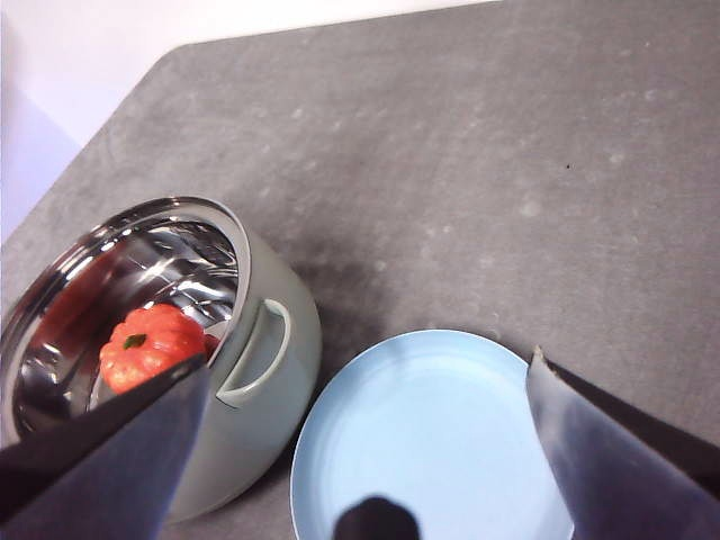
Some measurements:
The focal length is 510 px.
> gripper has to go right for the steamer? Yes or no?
No.
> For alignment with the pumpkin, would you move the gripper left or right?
Left.
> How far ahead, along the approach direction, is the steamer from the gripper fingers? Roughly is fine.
17 centimeters.
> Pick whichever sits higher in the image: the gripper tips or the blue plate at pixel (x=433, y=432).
The gripper tips.
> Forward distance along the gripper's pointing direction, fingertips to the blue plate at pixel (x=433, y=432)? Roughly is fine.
19 centimeters.
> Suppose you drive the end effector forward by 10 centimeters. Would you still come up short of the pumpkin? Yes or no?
Yes.
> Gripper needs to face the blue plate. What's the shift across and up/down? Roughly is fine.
Right 5 centimeters; down 18 centimeters.
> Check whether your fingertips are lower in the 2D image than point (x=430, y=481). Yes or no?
No.
